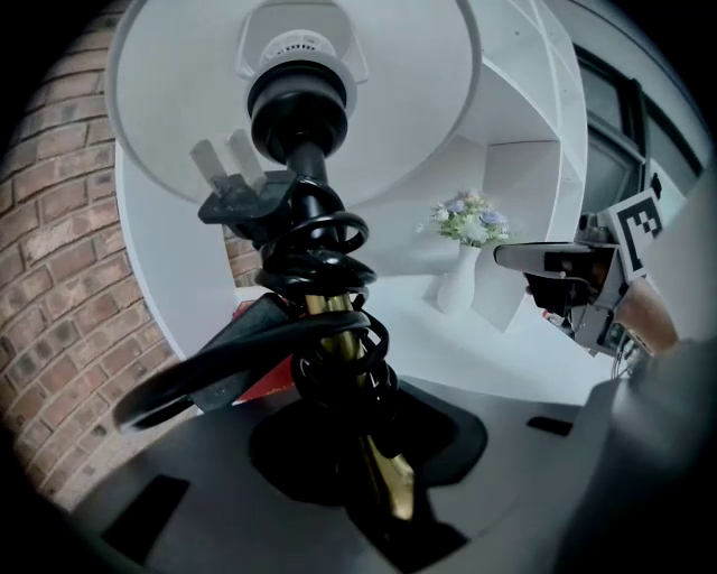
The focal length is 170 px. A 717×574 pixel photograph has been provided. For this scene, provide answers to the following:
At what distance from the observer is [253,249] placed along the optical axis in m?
0.498

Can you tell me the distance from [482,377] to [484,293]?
0.267m

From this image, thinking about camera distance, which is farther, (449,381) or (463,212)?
(463,212)

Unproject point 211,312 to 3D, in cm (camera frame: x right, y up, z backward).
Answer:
(-27.6, -4.1, -25.0)

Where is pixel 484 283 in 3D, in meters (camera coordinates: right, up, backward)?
(0.368, 0.020, -0.442)

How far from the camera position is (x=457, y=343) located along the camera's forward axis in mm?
361

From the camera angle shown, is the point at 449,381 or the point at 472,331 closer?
the point at 449,381

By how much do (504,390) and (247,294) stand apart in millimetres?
614

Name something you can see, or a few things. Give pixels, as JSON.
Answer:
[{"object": "brass-gold stem", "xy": [389, 477]}]

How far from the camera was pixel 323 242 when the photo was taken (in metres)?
0.075

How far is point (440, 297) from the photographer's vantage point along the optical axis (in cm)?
46.1

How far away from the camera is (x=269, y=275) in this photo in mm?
74

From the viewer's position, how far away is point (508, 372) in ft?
0.914

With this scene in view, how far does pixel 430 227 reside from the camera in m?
0.696

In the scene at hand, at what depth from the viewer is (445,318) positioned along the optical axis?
439 millimetres

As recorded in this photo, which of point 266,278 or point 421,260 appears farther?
point 421,260

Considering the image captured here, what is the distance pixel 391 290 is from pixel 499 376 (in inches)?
13.49

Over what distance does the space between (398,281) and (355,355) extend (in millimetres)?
418
